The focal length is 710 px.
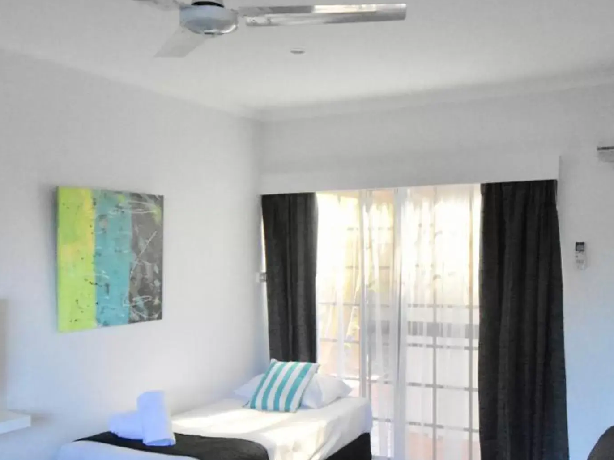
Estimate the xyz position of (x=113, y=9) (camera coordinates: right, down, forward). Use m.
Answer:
(-0.79, -0.89, 3.07)

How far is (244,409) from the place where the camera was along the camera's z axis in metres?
4.48

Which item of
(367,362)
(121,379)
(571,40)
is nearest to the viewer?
(571,40)

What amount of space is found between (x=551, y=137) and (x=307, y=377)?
213cm

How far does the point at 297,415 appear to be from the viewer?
14.2ft

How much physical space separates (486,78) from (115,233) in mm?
2324

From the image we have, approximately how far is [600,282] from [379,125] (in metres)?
1.80

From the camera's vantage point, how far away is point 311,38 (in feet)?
11.4

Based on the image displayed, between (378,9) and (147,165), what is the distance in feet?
8.21

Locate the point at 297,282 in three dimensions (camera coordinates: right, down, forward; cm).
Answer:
(-6, 39, 513)

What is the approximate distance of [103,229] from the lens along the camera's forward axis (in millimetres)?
3992

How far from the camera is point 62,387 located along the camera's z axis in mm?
3757

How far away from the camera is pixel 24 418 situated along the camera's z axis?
3.23 metres

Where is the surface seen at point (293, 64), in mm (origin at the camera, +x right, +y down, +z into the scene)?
(-63, -874, 3926)

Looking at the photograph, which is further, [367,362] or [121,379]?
[367,362]

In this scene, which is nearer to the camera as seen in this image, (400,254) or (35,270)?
(35,270)

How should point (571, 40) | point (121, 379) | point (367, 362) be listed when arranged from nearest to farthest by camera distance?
1. point (571, 40)
2. point (121, 379)
3. point (367, 362)

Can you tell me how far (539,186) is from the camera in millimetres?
4252

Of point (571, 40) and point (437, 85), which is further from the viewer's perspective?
point (437, 85)

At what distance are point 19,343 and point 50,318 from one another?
0.22 m

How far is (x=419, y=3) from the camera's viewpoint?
2988 millimetres

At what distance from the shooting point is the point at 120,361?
4118 millimetres

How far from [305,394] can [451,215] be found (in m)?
1.50
